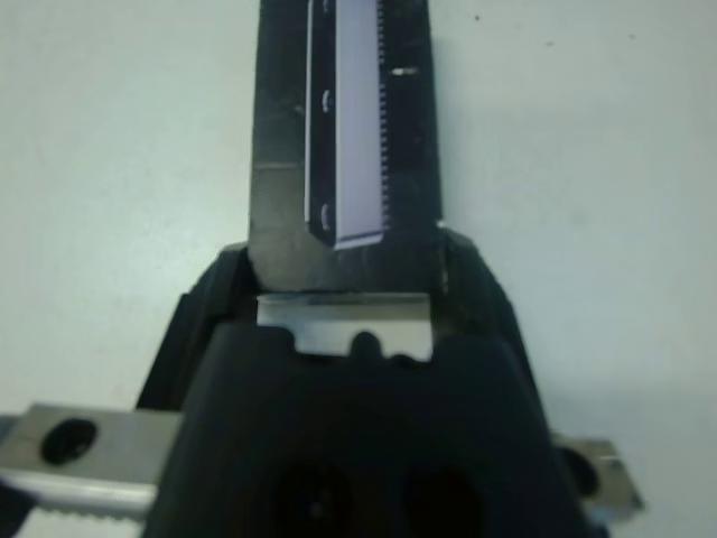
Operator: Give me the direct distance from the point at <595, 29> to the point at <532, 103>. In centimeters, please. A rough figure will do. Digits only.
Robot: 5
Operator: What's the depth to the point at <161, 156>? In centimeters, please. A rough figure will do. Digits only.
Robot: 15
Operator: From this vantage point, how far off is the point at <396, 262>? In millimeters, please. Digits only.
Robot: 96
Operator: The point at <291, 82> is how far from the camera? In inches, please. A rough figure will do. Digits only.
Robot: 4
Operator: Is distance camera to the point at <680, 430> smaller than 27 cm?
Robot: Yep
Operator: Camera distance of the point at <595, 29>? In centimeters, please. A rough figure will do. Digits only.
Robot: 15
